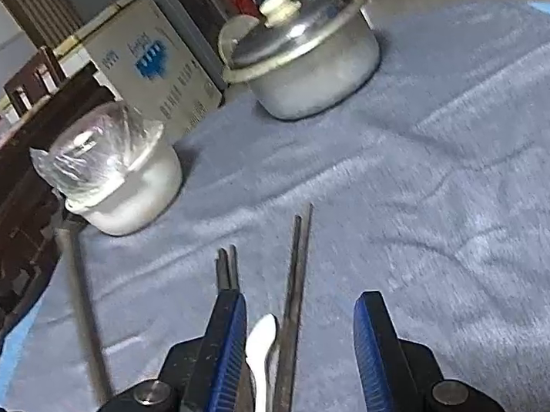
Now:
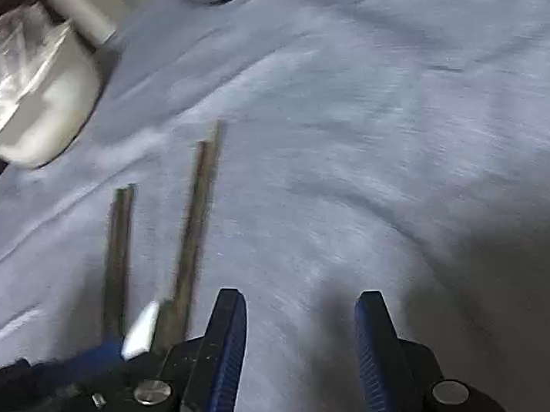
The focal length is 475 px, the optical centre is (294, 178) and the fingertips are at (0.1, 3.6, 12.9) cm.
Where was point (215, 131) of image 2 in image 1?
[306, 209]
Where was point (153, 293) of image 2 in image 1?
[266, 312]
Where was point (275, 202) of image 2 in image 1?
[359, 250]
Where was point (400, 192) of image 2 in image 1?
[443, 237]
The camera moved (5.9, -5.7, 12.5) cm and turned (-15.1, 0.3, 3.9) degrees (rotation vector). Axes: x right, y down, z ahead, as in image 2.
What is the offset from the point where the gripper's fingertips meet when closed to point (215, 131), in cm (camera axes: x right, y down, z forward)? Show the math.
Same point in image 1: (306, 209)
Lens distortion: small
With the camera's turn undone = (306, 209) rotated by (15.1, -0.3, -3.9) degrees = (301, 82)
Parallax in x = 301 - 215 = 86 px
Pixels from centre = 301 - 294 = 7 px
Depth = (focal length * move right - pixels from centre * move ahead) / parallax = (475 * 5.9 - 7 * 12.5) / 86 = (2802.5 - 87.5) / 86 = 2715 / 86 = 31.6 cm
Right of the camera = (x - centre x) * depth / focal length = (215 - 294) * 31.6 / 475 = -5.3 cm
Down from the camera = (y - centre y) * depth / focal length = (131 - 178) * 31.6 / 475 = -3.1 cm
From the fingertips = (right, down, depth) - fingertips = (-5.3, -3.1, 31.6) - (0.1, 3.6, 12.9) = (-5.4, -6.7, 18.7) cm
Between the fingers? no
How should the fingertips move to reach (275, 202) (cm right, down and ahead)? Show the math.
Same point in image 1: (359, 250)
Lens distortion: small
With the camera's turn undone = (359, 250) rotated by (15.1, -0.3, -3.9) degrees = (357, 120)
Parallax in x = 357 - 275 = 82 px
Pixels from centre = 357 - 294 = 63 px
Depth = (focal length * move right - pixels from centre * move ahead) / parallax = (475 * 5.9 - 63 * 12.5) / 82 = (2802.5 - 787.5) / 82 = 2015 / 82 = 24.6 cm
Right of the camera = (x - centre x) * depth / focal length = (275 - 294) * 24.6 / 475 = -1.0 cm
Down from the camera = (y - centre y) * depth / focal length = (202 - 178) * 24.6 / 475 = 1.2 cm
From the fingertips = (right, down, depth) - fingertips = (-1.0, 1.2, 24.6) - (0.1, 3.6, 12.9) = (-1.1, -2.4, 11.7) cm
Between the fingers? no
